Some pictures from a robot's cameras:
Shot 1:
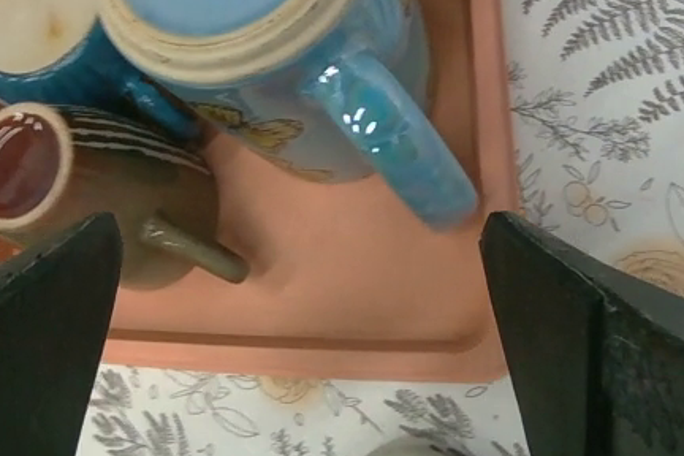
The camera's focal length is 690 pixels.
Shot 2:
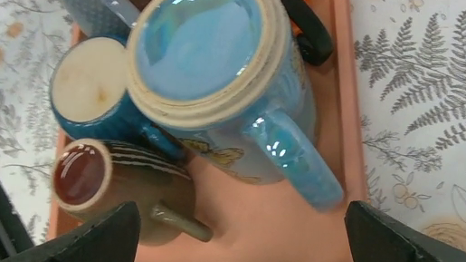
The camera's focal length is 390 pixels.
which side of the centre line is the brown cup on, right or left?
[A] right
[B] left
B
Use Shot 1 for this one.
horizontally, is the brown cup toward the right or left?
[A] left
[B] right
A
